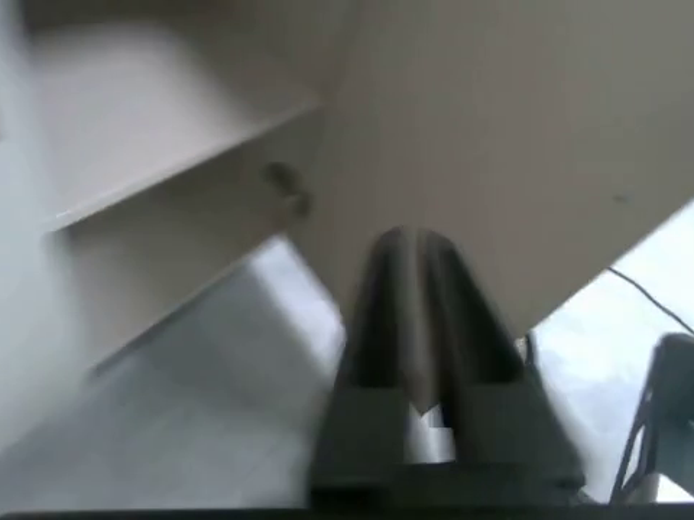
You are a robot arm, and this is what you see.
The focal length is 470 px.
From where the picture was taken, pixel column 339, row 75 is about 24.0 in away.
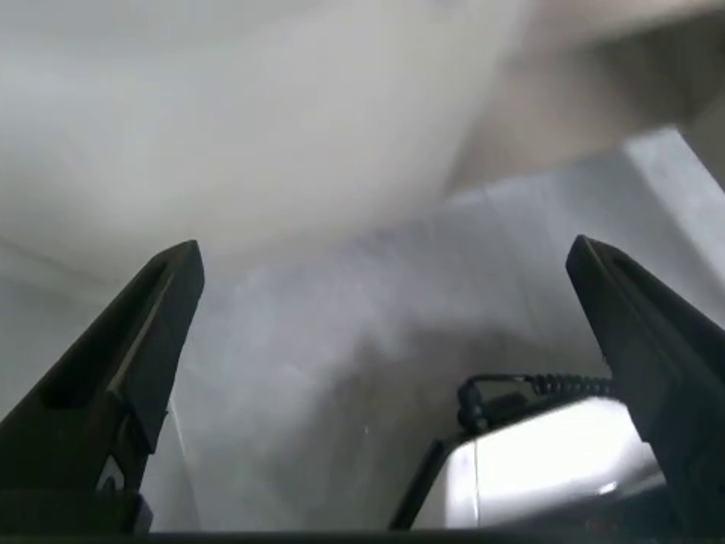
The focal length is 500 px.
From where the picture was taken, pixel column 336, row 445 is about 27.6 in away.
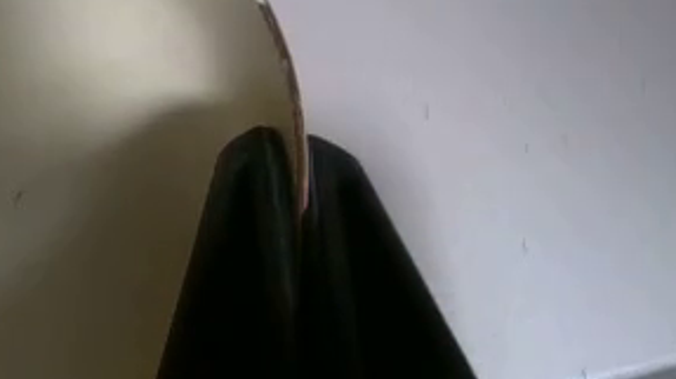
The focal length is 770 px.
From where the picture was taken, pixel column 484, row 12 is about 5.7 in away.
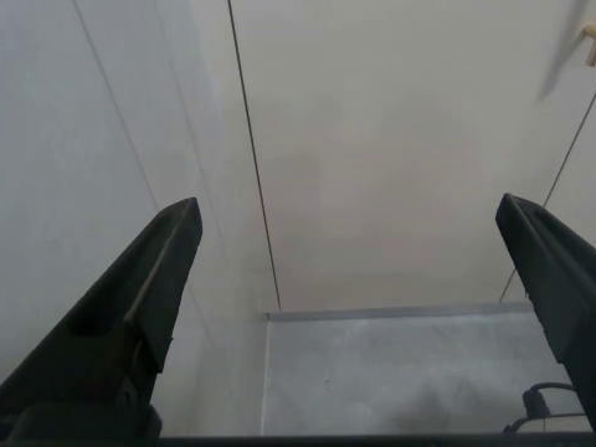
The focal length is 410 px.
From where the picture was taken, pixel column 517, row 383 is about 27.9 in away.
